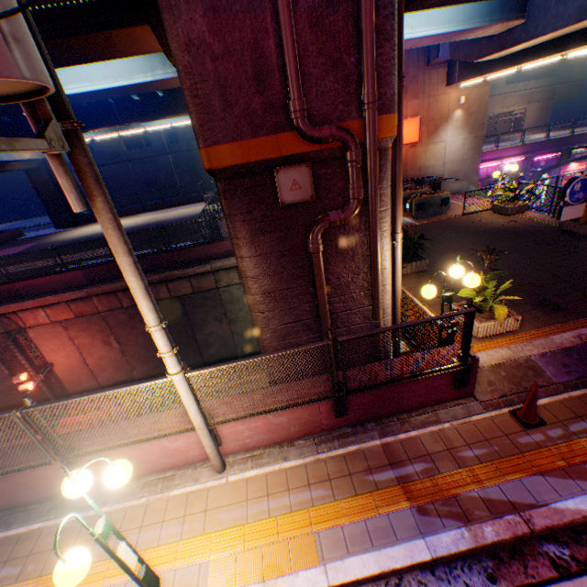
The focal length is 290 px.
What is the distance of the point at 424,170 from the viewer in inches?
878

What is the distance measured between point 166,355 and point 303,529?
3.22m

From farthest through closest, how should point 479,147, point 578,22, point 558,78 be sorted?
point 558,78, point 479,147, point 578,22

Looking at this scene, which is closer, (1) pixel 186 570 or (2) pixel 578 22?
(1) pixel 186 570

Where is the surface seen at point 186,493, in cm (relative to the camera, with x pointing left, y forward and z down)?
(182, 501, 342)

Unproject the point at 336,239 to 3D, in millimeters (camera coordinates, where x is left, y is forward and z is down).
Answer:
(-800, 5508, -1007)

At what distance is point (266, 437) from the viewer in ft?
17.8

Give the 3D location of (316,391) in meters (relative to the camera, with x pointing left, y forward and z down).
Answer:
(-0.39, 4.84, 1.61)

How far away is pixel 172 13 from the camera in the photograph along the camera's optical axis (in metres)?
3.82

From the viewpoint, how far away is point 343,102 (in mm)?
4480

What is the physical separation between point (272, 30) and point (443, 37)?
13.6 meters

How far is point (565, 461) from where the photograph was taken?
4.52m

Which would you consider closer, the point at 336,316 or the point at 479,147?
the point at 336,316

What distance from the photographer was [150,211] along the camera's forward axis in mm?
33719

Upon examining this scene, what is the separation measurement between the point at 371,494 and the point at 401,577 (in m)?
0.95

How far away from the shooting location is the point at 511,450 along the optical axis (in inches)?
189

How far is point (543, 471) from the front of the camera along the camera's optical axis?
4453 mm

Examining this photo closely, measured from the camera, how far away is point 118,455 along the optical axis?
16.6 feet

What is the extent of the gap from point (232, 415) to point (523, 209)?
15935 millimetres

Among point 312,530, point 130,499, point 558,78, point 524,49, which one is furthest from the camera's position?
point 558,78

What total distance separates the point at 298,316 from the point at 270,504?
3259mm

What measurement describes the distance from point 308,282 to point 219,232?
9917 millimetres

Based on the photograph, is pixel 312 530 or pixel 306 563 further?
pixel 312 530
